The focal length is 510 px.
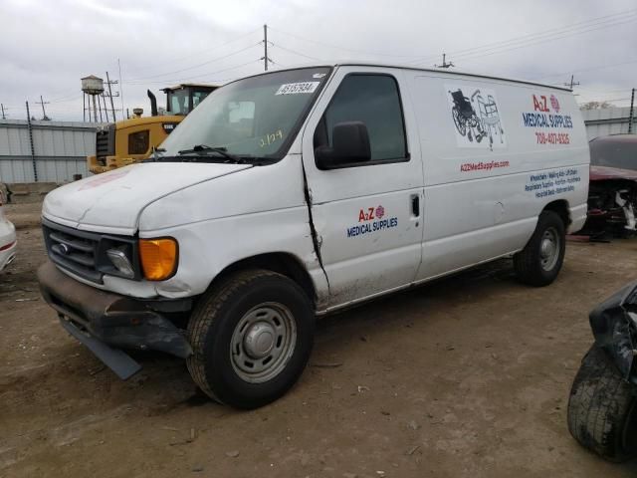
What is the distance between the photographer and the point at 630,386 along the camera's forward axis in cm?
242

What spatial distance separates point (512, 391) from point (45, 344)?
369 cm

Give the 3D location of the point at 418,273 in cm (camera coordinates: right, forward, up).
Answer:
(81, 411, -28)

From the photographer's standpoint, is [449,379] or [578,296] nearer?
[449,379]

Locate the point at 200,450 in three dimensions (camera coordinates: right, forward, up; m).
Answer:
(-0.65, 2.78, -1.16)

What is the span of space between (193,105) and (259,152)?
918 cm

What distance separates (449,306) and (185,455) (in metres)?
3.14

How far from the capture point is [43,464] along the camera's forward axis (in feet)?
8.82

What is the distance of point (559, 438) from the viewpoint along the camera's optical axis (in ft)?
9.21

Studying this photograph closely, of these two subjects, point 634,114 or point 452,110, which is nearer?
point 452,110

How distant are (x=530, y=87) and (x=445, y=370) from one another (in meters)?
3.29

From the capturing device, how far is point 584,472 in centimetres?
253

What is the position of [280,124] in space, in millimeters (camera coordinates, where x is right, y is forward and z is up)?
(-255, 3361, 757)

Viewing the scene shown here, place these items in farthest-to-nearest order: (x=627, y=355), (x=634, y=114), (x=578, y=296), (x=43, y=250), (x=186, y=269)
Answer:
(x=634, y=114) → (x=43, y=250) → (x=578, y=296) → (x=186, y=269) → (x=627, y=355)

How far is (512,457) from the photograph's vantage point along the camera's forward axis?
266cm

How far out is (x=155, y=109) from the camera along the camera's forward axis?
11219 mm

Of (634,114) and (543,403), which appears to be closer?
(543,403)

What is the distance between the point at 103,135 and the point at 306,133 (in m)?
11.6

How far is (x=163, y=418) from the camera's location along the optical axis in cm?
311

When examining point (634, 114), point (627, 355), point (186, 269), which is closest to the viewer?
point (627, 355)

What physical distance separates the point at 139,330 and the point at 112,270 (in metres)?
0.37

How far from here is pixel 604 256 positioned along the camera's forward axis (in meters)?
7.50

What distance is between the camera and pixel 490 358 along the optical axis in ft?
12.6
